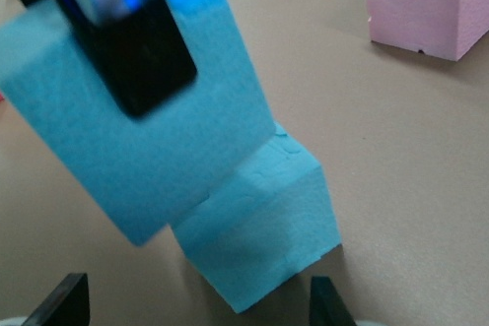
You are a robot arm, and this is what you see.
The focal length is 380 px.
how to center the jaws on the table block at (257,227)? left or right, up or down, how much
I need it in millimeters.
Answer:
22 right, 29 up
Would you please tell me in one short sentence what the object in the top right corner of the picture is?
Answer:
It is a pink block, partly cut off by the edge of the picture.
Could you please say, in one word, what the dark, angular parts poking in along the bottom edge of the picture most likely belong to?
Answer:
Gripper
Compute the depth of the table block at (257,227) in camera coordinates. I need it in millimeters.
Answer:
151
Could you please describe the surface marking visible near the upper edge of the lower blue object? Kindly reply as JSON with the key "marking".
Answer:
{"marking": "creases or wrinkles"}
